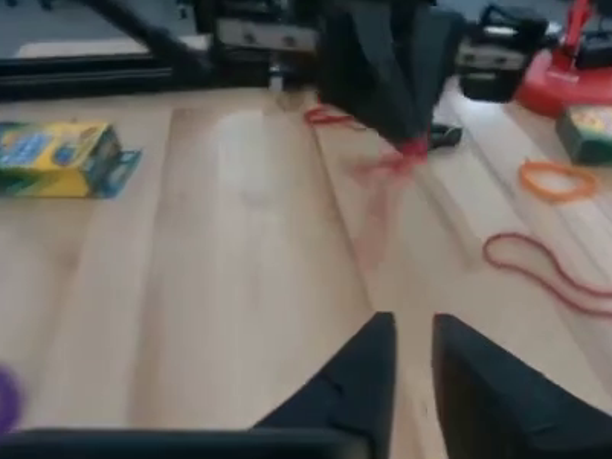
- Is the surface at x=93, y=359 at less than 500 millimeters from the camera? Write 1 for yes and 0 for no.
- 1
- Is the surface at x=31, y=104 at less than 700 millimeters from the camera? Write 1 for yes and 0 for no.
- 1
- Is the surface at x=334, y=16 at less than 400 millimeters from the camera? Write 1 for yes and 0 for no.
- 1
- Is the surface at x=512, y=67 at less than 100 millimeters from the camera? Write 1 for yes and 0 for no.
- 0
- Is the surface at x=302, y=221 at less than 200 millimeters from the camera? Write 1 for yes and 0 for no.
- 0
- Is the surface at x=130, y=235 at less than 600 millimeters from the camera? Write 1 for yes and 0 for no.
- 1
